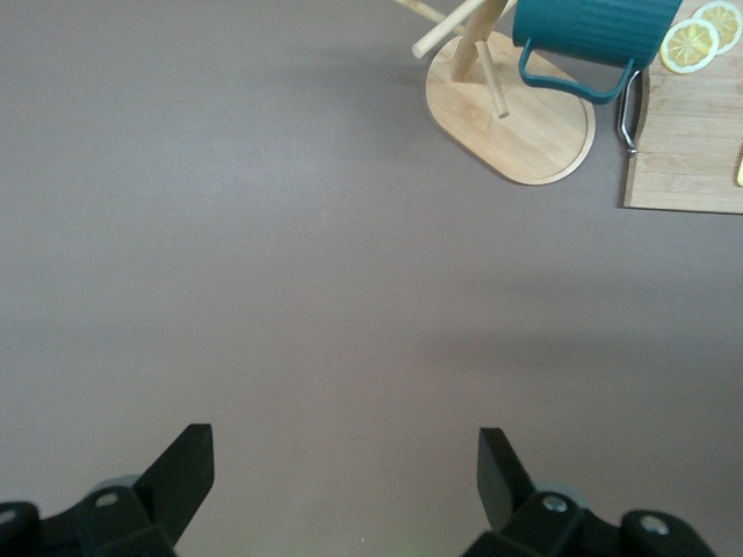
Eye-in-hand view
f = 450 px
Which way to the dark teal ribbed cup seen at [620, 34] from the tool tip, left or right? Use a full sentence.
To center on the dark teal ribbed cup seen at [620, 34], the arm must translate right.

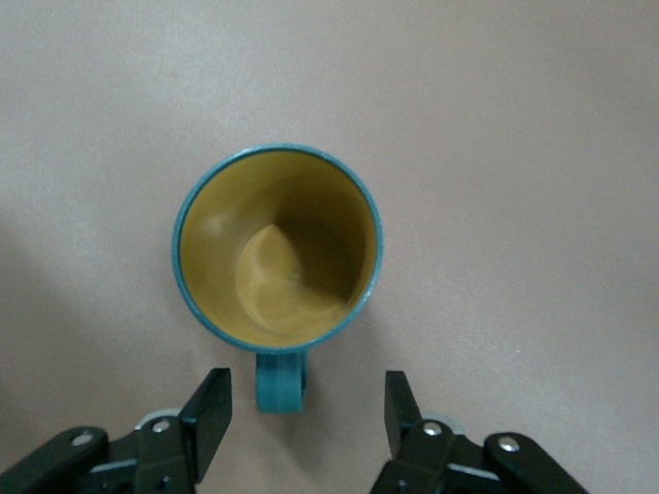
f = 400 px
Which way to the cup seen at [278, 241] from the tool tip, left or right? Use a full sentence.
To center on the cup seen at [278, 241], the arm must translate left.

